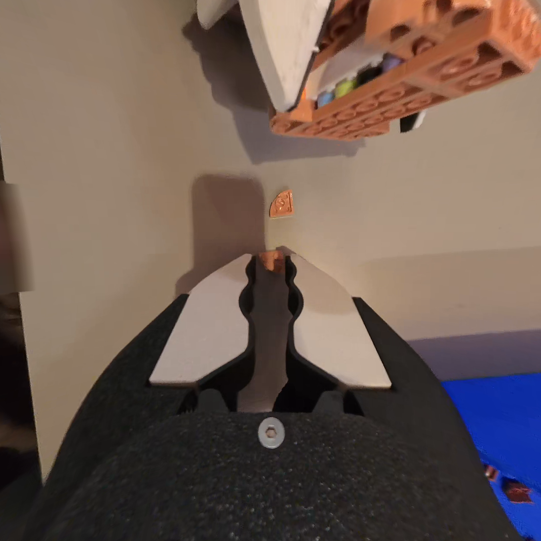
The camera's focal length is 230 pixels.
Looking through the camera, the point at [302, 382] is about 2.9 inches away.
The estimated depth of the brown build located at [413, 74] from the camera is 2.2 inches.
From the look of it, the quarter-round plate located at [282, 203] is 6.0 inches from the camera.
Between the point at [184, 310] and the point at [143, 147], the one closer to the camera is the point at [184, 310].
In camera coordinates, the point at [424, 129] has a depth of 6.1 inches.
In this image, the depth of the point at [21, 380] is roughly 6.5 inches.
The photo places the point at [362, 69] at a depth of 2.6 inches.
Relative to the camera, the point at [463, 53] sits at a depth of 2.0 inches.
